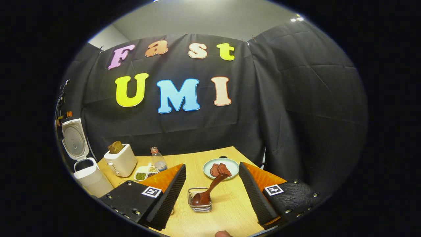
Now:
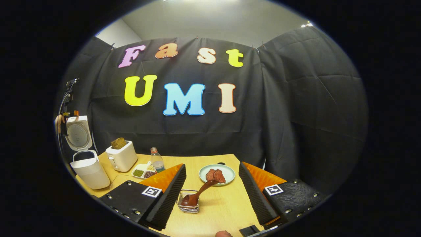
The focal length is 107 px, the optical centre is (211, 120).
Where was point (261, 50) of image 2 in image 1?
[251, 43]
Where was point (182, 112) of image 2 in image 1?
[177, 109]
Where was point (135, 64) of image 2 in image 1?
[125, 64]
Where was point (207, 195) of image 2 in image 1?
[216, 191]
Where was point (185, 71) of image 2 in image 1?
[177, 67]
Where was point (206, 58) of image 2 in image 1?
[197, 53]
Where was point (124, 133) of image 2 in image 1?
[120, 136]
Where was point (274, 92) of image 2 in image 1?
[267, 83]
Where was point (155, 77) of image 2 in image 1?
[146, 75]
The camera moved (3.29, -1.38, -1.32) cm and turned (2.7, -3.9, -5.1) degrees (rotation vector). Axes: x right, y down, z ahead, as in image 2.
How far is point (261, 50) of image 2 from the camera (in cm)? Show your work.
In image 1: (251, 43)
Lens distortion: too large to triangulate
Estimated depth ≈ 97.0 cm
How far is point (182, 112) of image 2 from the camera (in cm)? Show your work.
In image 1: (177, 109)
Lens distortion: small
With the camera's turn undone = (177, 109) rotated by (-2.7, 3.9, 5.1) degrees = (186, 112)
Shift in x = 186 - 182 = 4 px, too small to triangulate
Estimated depth ≈ 88.1 cm
